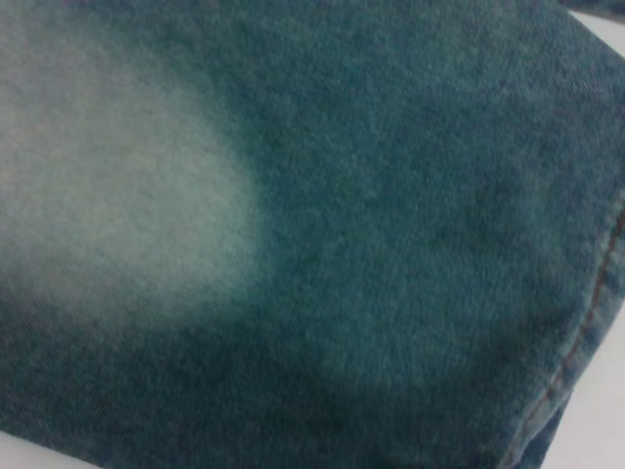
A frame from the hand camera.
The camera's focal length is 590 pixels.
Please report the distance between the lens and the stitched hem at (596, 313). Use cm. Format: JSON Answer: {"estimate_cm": 20.6}
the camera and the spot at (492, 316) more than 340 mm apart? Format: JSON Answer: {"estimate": false}
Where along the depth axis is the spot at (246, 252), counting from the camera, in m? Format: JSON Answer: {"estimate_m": 0.196}
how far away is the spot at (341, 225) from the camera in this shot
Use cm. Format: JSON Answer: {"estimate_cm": 20.2}
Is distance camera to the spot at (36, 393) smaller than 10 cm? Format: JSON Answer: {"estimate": false}
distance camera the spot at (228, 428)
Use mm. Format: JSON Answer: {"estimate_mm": 187}
